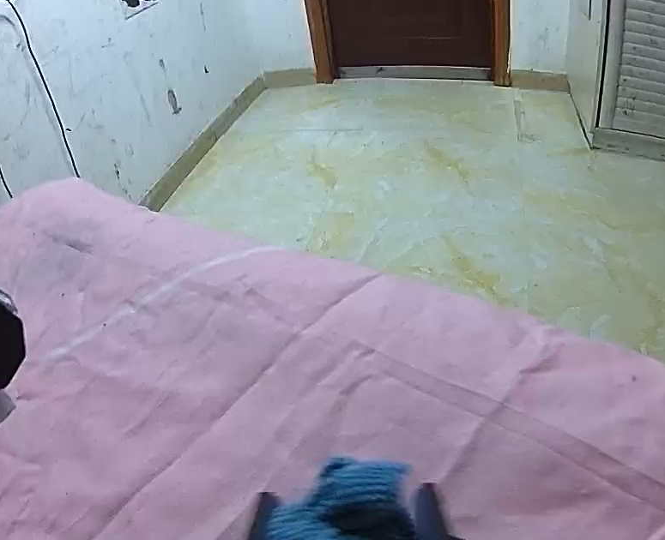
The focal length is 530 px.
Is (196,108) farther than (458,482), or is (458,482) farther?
(196,108)

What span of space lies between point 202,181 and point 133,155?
0.32 m

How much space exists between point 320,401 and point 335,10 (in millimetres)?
2469

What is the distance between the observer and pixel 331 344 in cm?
16.0

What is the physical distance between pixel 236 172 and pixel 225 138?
1.110 feet

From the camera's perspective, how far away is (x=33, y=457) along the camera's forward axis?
5.65 inches

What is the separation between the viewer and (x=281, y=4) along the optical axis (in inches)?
89.10

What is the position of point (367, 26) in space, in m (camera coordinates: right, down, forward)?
(0.154, -1.159, 2.287)

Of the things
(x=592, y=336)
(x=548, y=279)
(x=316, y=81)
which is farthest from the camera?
(x=316, y=81)

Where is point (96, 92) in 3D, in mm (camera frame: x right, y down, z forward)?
(-691, -560, 1404)

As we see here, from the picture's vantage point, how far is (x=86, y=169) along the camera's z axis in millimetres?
1389

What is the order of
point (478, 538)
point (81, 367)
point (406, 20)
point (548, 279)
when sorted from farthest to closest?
point (406, 20)
point (548, 279)
point (81, 367)
point (478, 538)

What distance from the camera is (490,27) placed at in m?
2.13

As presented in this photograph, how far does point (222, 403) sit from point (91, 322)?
0.242 feet

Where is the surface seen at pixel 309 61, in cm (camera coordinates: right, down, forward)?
(-11.5, -103.7, 245.2)

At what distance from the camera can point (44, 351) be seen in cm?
18.0

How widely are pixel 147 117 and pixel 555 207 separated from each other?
133.8 cm

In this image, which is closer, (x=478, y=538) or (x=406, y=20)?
(x=478, y=538)

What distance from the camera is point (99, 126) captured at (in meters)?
1.43

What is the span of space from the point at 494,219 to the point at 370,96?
3.455ft

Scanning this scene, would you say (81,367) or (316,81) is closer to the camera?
(81,367)

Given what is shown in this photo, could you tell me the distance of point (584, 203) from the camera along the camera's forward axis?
148.8cm

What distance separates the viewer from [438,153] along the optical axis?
1795 millimetres
